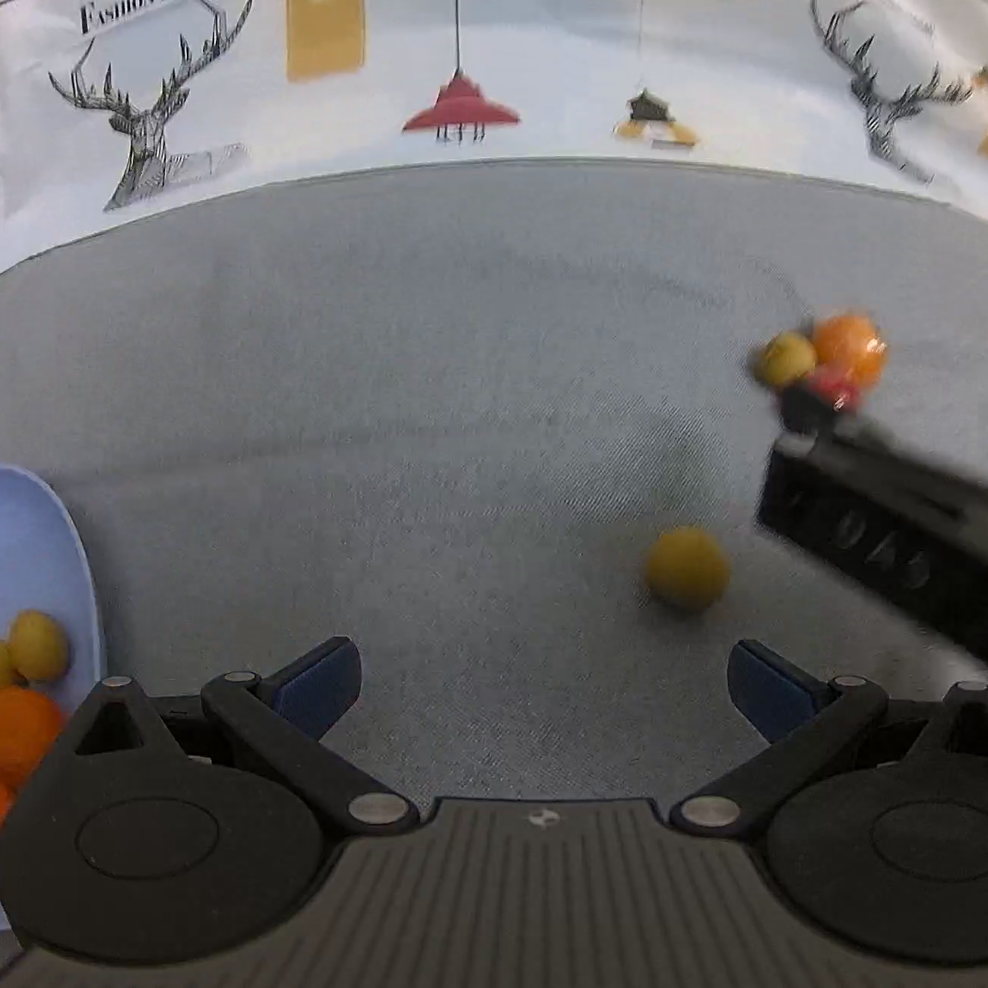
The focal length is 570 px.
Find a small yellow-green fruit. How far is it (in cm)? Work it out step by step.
Location: (685, 568)
Edge pixels: (653, 545), (723, 592)
Apparent size = √((723 - 653)² + (592 - 545)²) = 84 px
Physical size ≈ 2.9 cm
Depth = focal length · physical size / apparent size = 570 · 2.9 / 84 = 19.7 cm
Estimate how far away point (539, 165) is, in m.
0.30
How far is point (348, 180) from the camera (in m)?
0.29
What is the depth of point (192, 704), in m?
0.08
